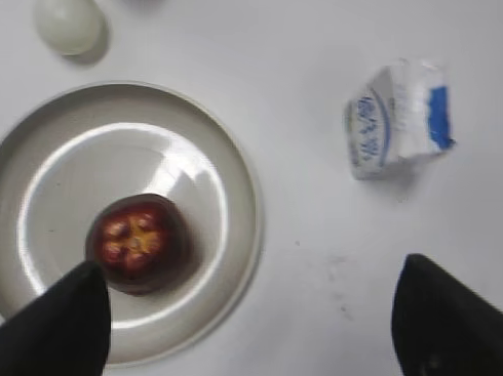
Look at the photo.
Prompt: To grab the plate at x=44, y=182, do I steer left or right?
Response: Left.

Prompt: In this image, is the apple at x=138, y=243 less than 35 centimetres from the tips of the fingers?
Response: Yes.

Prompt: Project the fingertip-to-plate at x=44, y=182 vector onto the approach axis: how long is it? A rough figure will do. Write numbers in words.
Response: Twenty-five centimetres.

